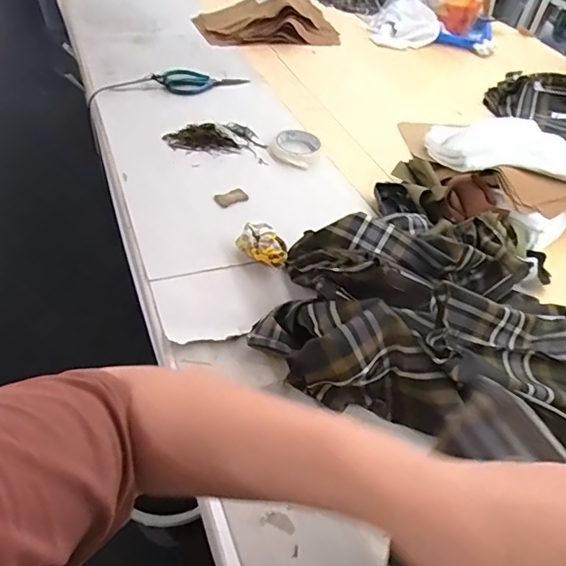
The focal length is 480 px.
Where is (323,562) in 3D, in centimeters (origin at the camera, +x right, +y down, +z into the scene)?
(3.4, 23.2, 40.2)

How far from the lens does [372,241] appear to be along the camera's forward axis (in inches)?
21.74

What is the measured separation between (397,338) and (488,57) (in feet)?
3.79

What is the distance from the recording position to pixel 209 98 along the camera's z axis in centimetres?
99.8

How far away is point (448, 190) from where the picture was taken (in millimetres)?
728

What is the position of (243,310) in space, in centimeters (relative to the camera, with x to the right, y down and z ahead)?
(-4.9, 3.4, 60.4)

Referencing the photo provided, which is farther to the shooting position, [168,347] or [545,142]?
[545,142]

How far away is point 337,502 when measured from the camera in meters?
0.26

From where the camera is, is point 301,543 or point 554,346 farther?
point 554,346

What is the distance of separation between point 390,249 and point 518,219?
0.25 m

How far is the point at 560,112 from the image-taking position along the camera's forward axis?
3.363ft

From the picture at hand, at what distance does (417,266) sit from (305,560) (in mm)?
333

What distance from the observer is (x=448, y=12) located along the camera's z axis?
1.37m

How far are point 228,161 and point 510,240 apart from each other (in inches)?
18.47

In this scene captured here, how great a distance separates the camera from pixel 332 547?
40.9cm

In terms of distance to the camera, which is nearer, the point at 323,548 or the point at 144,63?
the point at 323,548

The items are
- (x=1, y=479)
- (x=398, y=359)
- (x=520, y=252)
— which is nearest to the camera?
(x=1, y=479)

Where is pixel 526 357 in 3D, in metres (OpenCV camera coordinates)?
(0.268, 0.082, 0.533)

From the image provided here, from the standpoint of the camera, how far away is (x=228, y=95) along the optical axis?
1.01 meters

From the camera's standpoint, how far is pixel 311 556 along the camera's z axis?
40.6 centimetres

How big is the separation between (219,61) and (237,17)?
200mm

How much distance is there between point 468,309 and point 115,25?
3.955ft

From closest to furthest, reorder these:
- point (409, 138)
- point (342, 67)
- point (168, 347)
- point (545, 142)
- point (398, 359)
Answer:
point (398, 359), point (168, 347), point (545, 142), point (409, 138), point (342, 67)
